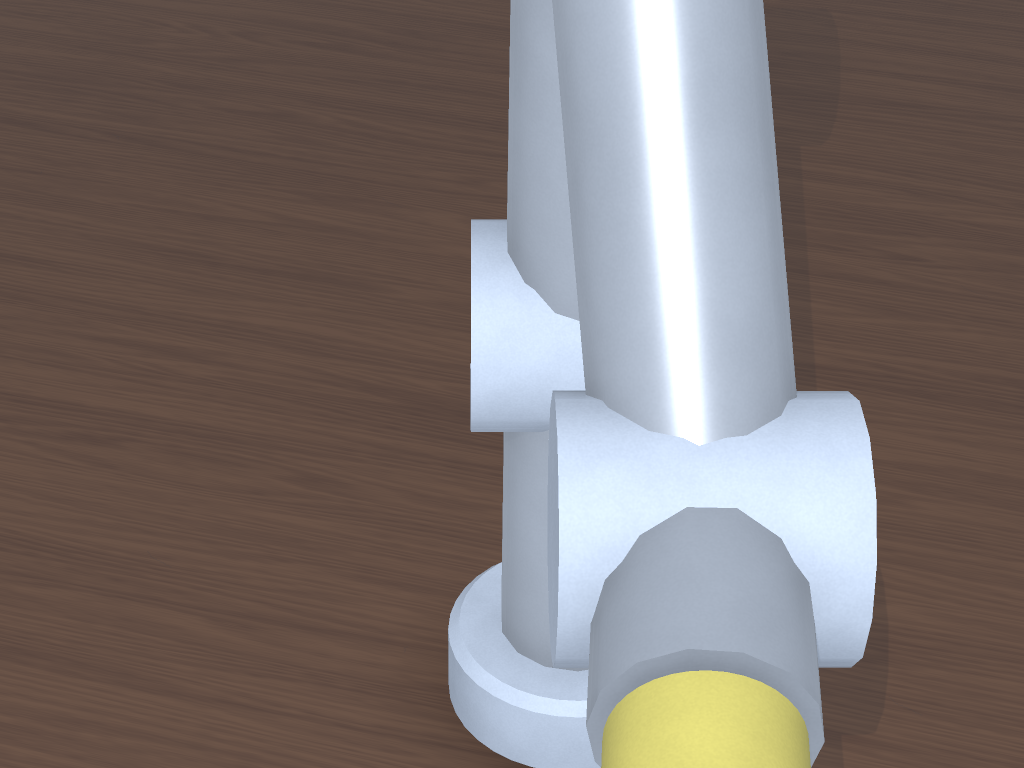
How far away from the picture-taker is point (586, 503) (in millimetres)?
476

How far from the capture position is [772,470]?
0.480 metres

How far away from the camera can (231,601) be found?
0.793m

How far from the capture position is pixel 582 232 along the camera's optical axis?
50.0cm

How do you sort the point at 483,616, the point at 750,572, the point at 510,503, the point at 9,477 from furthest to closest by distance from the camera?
the point at 9,477 > the point at 483,616 > the point at 510,503 > the point at 750,572

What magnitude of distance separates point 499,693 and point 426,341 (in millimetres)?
272

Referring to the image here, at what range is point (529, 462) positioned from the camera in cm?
66.9

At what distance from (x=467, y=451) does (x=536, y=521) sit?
0.197 meters

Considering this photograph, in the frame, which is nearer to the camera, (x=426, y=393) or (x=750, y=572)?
(x=750, y=572)

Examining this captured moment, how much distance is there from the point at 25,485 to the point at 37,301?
14.4cm

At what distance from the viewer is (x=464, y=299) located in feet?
3.197

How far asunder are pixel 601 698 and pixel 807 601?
57 millimetres

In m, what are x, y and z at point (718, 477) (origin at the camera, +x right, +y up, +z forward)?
(0.049, -0.022, 0.479)

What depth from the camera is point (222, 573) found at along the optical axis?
80.7 cm

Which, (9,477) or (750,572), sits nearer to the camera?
(750,572)

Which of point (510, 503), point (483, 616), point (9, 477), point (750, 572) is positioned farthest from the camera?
point (9, 477)

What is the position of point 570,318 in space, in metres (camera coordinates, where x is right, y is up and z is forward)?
(0.018, 0.020, 0.626)

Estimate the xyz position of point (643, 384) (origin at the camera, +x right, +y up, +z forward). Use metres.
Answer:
(0.032, 0.000, 0.487)

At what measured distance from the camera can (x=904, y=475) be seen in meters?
0.865

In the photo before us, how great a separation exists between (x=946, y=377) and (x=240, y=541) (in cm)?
33.3

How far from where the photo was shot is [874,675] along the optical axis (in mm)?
763
